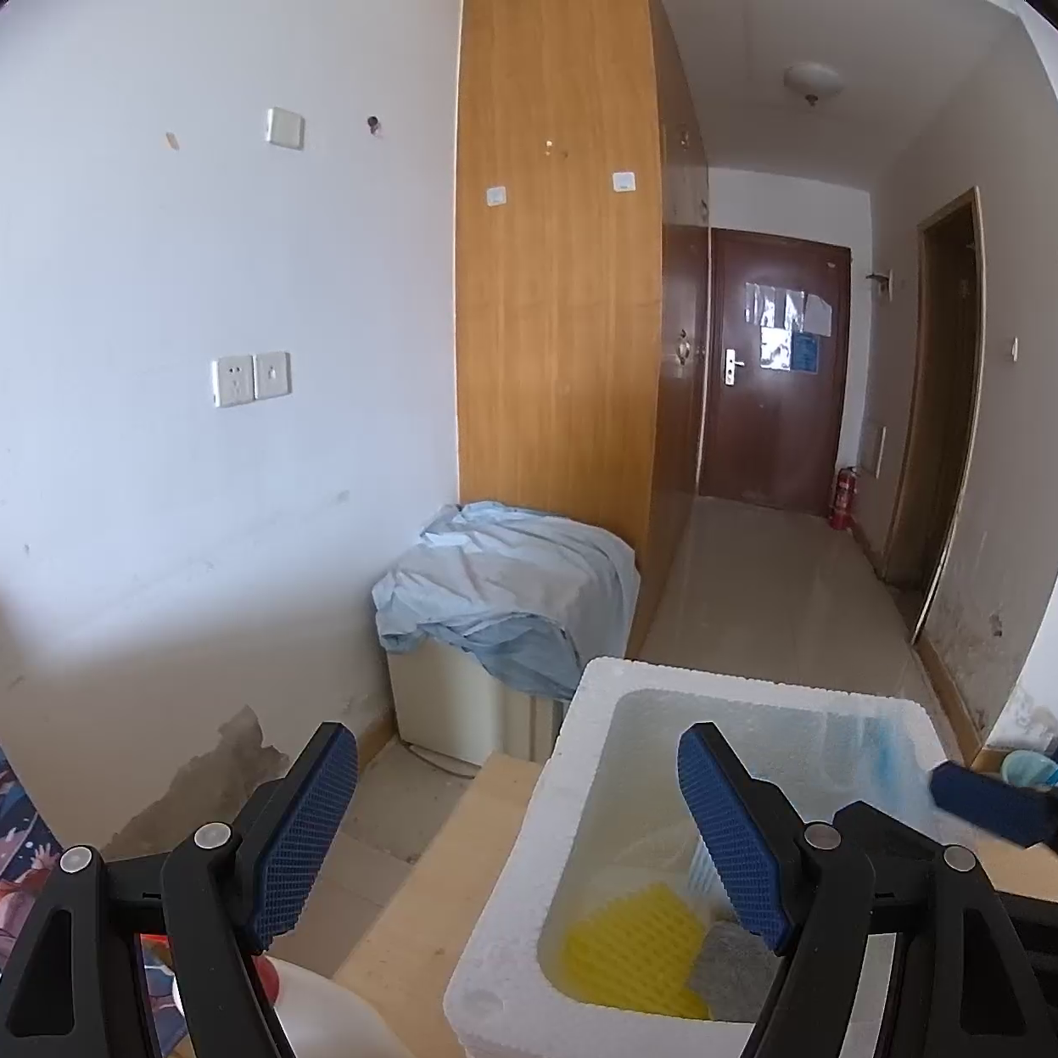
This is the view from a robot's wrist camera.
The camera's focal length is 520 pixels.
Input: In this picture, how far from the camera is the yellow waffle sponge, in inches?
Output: Roughly 8.0in
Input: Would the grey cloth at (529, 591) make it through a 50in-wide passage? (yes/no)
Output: Yes
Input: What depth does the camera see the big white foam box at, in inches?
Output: Roughly 4.0in
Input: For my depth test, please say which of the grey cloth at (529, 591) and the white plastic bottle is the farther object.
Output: The grey cloth
